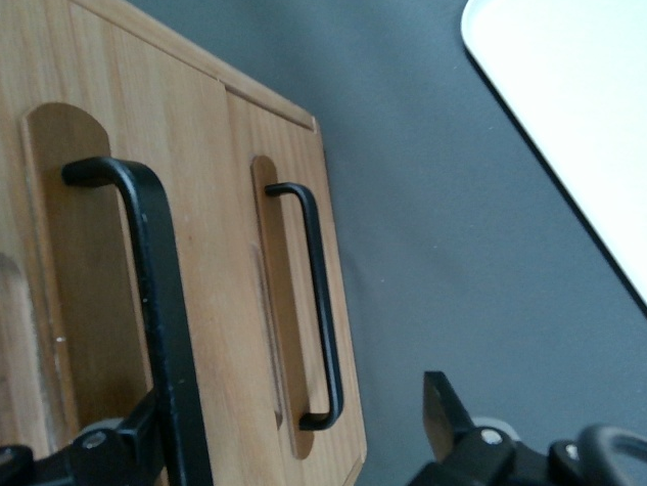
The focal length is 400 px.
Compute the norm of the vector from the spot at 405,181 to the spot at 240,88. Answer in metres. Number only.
0.17
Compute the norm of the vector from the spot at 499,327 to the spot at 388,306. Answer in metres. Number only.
0.10
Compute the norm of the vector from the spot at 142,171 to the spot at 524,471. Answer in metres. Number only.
0.14
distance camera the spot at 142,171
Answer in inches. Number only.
5
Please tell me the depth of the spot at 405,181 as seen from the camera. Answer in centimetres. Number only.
37
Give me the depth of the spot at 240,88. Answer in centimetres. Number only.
26
